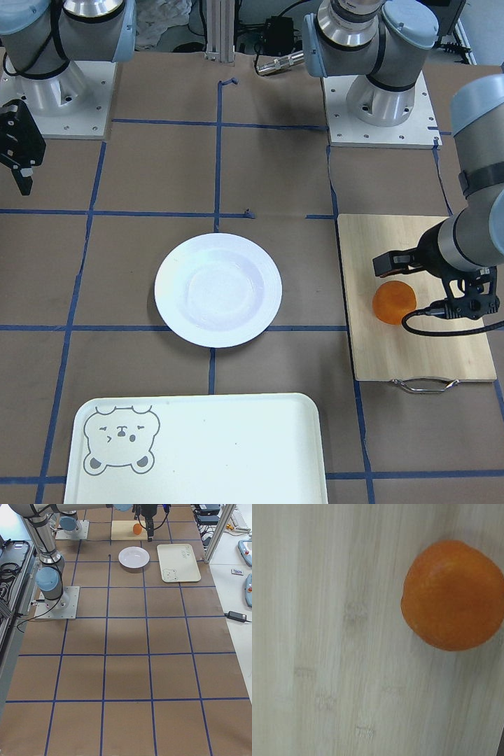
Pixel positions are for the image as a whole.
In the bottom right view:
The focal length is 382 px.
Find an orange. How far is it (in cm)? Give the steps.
Location: (455, 596)
Edges: (430, 645), (478, 550)
Size in pixels = sqrt((478 - 430)^2 + (645 - 550)^2) = 106 px
Real size ≈ 6.9 cm
Depth = focal length * real size / size in pixels = 382 * 6.9 / 106 = 24.9 cm
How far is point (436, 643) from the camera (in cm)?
25.3
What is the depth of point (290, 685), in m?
0.332
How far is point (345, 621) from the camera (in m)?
0.309
